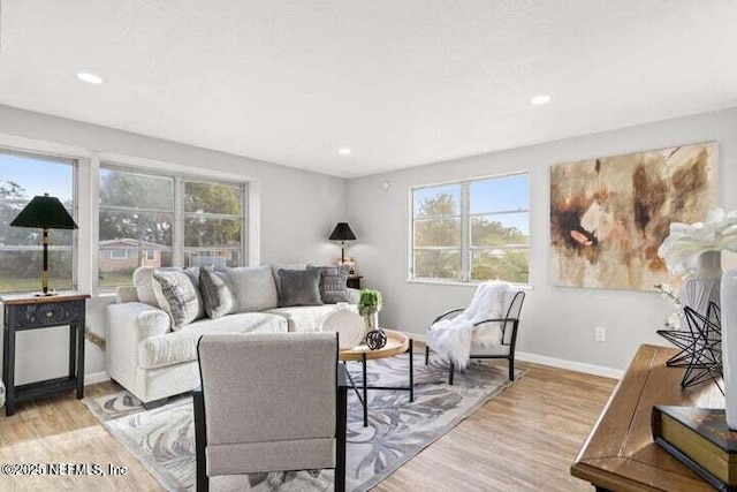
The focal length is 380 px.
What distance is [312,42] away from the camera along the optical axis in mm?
2039

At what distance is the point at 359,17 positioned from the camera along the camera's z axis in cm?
183

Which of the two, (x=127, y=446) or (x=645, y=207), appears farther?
(x=645, y=207)

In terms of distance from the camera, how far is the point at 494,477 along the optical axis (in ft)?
6.63

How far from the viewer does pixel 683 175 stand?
10.4ft

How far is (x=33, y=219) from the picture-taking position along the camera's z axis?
2.84 metres

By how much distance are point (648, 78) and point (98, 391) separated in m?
4.74

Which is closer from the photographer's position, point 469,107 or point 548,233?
point 469,107

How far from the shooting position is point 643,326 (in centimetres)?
340

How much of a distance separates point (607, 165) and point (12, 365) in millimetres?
5083

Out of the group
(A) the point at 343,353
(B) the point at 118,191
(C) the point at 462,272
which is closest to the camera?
(A) the point at 343,353

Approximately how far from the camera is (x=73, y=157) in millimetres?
3494

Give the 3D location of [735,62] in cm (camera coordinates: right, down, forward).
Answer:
(217, -108, 228)

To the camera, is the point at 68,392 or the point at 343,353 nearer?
the point at 343,353

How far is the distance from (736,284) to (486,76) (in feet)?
6.98

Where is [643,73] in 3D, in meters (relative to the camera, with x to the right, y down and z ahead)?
(1.72, -1.08, 2.40)

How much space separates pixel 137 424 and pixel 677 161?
458cm

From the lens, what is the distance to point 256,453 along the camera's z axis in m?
1.63

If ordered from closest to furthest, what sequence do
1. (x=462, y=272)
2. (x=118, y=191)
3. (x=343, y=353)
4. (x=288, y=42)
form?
1. (x=288, y=42)
2. (x=343, y=353)
3. (x=118, y=191)
4. (x=462, y=272)

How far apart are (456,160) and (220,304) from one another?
3.08 meters

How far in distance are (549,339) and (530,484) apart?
2.22 meters

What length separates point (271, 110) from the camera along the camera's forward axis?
3029 millimetres

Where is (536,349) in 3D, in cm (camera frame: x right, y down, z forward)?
(174, 108, 400)
